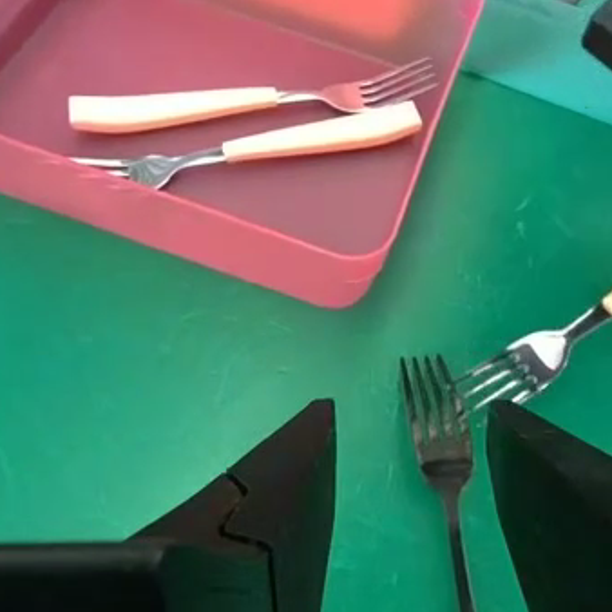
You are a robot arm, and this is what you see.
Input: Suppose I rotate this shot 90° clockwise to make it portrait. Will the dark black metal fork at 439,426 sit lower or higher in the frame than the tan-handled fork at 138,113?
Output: Lower
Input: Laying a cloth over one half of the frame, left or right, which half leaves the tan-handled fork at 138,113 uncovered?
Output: Right
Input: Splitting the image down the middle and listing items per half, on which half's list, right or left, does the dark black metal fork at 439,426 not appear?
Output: Left
